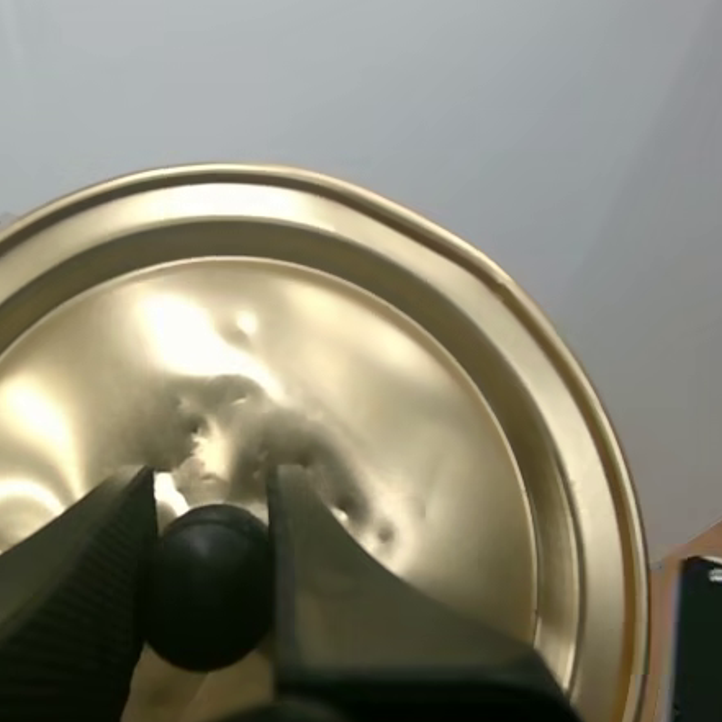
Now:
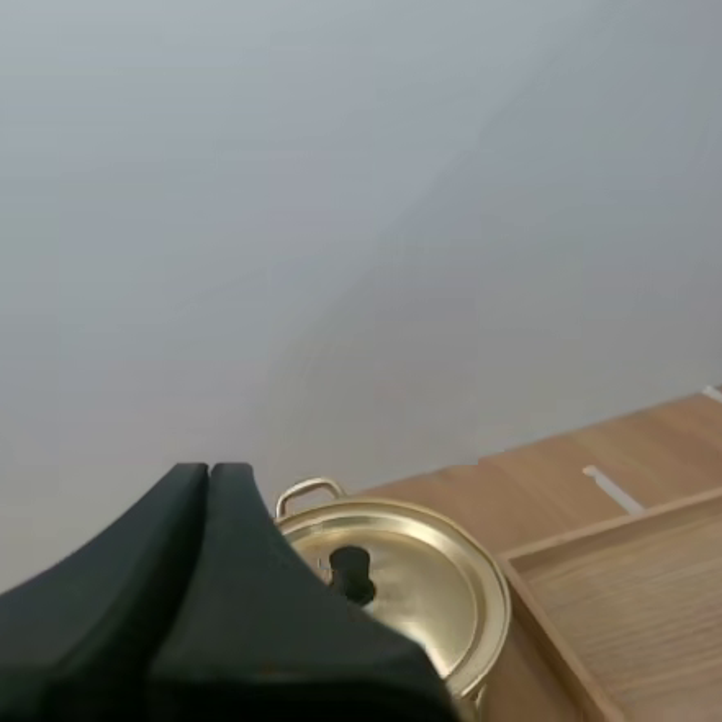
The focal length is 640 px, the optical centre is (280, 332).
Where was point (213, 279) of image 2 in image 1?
hidden
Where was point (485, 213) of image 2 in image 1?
hidden
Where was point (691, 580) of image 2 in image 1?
out of view
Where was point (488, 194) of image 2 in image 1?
hidden
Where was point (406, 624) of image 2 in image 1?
out of view
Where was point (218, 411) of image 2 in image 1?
hidden
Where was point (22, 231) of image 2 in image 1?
hidden
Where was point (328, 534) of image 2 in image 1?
out of view
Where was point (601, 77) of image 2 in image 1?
[629, 269]
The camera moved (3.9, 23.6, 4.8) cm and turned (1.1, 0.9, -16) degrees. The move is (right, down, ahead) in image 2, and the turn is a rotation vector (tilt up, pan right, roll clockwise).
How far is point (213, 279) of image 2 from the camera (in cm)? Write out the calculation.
Same point in image 1: hidden, so can't triangulate
Depth ≈ 49.3 cm
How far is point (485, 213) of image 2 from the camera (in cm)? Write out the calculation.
Same point in image 1: hidden, so can't triangulate
Depth ≈ 51.1 cm
